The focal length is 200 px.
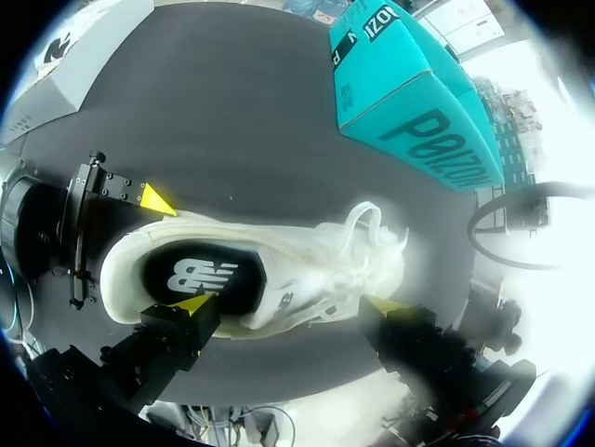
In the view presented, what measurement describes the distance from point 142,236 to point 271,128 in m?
0.18

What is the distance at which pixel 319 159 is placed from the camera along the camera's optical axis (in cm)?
22.9

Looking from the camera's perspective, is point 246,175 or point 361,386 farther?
point 361,386

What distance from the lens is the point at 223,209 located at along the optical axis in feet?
0.62

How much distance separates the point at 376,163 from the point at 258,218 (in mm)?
191

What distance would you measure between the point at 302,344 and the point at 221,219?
17.9 cm

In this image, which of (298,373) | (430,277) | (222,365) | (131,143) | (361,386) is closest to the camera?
(131,143)

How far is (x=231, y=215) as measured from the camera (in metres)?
0.19

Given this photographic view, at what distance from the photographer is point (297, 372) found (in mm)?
212

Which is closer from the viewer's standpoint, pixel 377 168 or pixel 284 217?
pixel 284 217

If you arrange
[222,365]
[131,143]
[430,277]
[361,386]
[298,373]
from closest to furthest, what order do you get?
[131,143]
[222,365]
[298,373]
[361,386]
[430,277]

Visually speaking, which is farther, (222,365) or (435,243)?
(435,243)

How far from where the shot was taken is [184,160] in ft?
0.57

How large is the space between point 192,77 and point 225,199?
0.565ft

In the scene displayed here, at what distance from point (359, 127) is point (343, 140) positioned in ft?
0.10

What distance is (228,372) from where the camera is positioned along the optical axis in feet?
0.59

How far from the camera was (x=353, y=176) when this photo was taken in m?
0.25

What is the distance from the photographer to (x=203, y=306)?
82 millimetres

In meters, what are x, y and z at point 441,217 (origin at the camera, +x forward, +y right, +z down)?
(0.334, 0.325, -0.018)

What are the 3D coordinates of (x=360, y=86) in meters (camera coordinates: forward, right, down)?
(0.183, 0.084, -0.169)

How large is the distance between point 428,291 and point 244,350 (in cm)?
36.1

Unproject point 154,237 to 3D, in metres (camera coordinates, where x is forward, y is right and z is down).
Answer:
(0.089, -0.075, 0.007)

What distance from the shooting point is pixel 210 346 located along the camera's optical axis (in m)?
0.18
